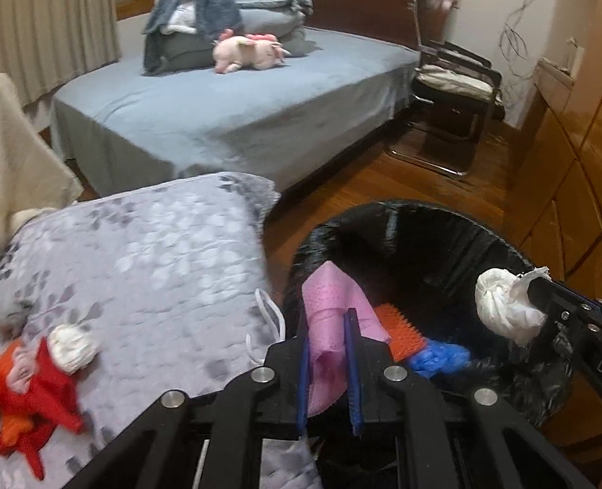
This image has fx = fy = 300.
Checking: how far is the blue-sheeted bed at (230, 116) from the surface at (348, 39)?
Roughly 148.4 cm.
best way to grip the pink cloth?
Pinch it gently but firmly.
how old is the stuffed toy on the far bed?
Can't tell the toy's age from a photo.
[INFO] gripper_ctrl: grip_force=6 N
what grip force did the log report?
6 N
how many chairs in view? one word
One.
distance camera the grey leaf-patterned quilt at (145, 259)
It's about 34.1 cm away.
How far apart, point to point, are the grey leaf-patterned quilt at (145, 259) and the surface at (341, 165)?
Around 114.9 cm, point to point.
